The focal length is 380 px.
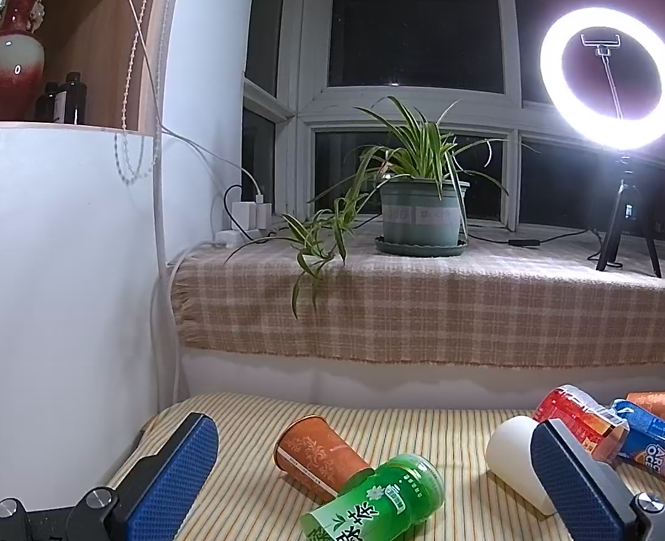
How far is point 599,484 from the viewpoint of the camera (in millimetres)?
60

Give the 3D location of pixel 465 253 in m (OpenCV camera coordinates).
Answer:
(0.211, -0.029, 0.581)

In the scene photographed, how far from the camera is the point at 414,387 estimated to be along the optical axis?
1.638 feet

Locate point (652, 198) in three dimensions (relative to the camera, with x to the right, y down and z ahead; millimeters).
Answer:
(1161, -309, 1019)

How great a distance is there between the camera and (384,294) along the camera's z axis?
1.573ft

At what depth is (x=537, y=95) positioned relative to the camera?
1.029 meters

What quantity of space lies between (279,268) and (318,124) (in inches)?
32.02

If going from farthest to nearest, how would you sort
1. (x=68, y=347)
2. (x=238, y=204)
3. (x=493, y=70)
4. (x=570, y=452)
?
(x=493, y=70) > (x=238, y=204) > (x=68, y=347) > (x=570, y=452)

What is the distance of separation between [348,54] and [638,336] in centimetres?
115.0

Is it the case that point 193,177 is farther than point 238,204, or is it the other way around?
point 238,204

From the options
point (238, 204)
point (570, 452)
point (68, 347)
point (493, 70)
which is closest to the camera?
point (570, 452)

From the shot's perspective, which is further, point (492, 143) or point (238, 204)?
point (492, 143)

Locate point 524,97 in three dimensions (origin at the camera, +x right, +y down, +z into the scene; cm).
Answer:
(60.4, -58.8, 104.0)

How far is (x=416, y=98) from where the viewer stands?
1.099 meters

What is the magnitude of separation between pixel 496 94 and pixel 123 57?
1.056 metres

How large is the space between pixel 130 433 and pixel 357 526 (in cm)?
37.1

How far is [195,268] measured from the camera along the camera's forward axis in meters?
0.526

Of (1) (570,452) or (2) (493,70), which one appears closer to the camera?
(1) (570,452)

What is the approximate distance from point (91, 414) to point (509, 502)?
48.3 centimetres

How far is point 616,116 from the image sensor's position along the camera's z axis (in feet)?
1.489

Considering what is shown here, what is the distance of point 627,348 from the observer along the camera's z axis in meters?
0.424

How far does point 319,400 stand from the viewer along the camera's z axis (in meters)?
0.530

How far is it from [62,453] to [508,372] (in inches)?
22.81
